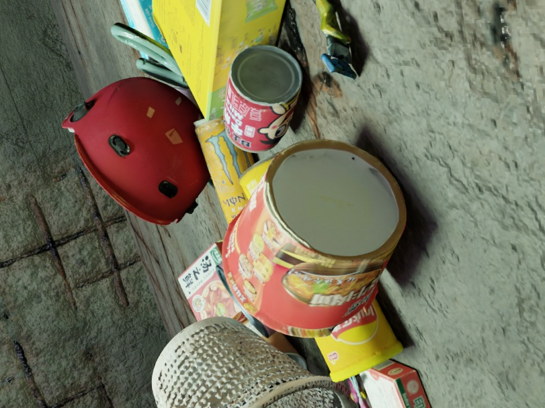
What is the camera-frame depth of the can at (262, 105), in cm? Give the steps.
Opposite edges: (261, 44), (261, 152)
Real size parallel to the image plane ≈ 10.2 cm
Size in pixels = 152 - 44 = 108 px
Focal length ≈ 620 px
Depth = focal length · real size / size in pixels = 620 · 10.2 / 108 = 58.6 cm
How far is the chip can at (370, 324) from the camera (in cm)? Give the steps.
Opposite edges: (270, 158), (368, 368)
Real size parallel to the image plane ≈ 22.2 cm
Size in pixels = √((368 - 270)² + (368 - 158)²) = 232 px
Depth = focal length · real size / size in pixels = 620 · 22.2 / 232 = 59.3 cm
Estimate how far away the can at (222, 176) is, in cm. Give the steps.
Opposite edges: (198, 120), (230, 222)
Real size parallel to the image plane ≈ 13.3 cm
Size in pixels = √((230 - 198)² + (222 - 120)²) = 107 px
Depth = focal length · real size / size in pixels = 620 · 13.3 / 107 = 77.1 cm
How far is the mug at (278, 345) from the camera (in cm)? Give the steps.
Opposite edges: (240, 318), (307, 368)
Real size parallel to the image plane ≈ 12.6 cm
Size in pixels = √((307 - 240)² + (368 - 318)²) = 84 px
Depth = focal length · real size / size in pixels = 620 · 12.6 / 84 = 93.0 cm
